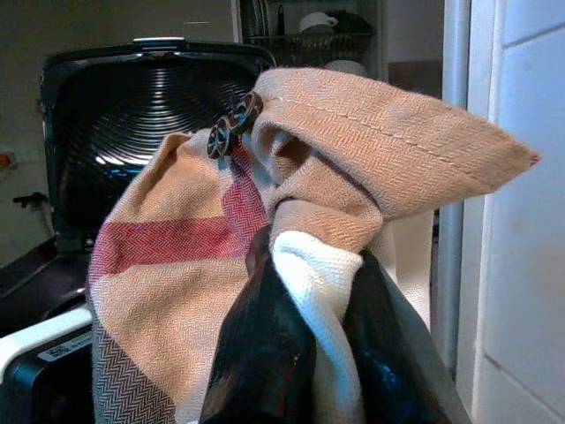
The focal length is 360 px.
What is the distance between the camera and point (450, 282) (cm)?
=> 36.7
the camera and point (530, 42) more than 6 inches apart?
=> Yes
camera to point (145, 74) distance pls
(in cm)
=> 63.7
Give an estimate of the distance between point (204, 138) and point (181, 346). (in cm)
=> 7.5
